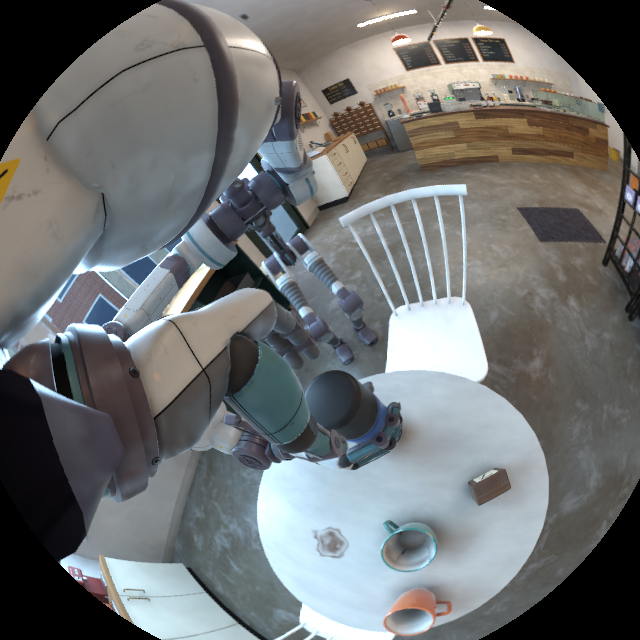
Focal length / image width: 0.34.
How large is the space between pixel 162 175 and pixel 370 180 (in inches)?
164.55

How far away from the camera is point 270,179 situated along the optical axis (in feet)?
1.94

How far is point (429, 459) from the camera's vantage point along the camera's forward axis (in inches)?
12.23

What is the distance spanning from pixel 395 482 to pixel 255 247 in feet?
7.91

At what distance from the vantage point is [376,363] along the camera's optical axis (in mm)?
1307

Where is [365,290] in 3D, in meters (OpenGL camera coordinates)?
(0.373, 0.242, -1.729)

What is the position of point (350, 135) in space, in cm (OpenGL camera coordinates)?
(64.7, 391.4, -335.5)

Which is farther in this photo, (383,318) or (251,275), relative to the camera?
(251,275)

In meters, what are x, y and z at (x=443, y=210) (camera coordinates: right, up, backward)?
(1.316, 1.167, -1.826)

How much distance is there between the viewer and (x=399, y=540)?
226 mm

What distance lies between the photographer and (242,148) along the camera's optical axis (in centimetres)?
6.7

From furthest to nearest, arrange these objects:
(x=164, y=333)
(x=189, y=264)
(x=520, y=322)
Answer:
(x=520, y=322)
(x=189, y=264)
(x=164, y=333)

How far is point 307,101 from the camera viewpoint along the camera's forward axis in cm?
317.2

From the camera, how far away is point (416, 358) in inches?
29.10

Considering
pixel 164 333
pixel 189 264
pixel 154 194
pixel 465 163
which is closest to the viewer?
pixel 154 194

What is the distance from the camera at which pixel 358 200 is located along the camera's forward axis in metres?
2.91

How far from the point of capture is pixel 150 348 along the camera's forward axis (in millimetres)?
58

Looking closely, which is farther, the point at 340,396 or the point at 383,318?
the point at 383,318

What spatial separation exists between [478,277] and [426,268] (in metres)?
0.43

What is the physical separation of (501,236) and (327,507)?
211.3 centimetres

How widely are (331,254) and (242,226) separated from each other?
1751mm

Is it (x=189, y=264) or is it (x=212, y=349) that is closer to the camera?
(x=212, y=349)

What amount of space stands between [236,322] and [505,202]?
2700 millimetres
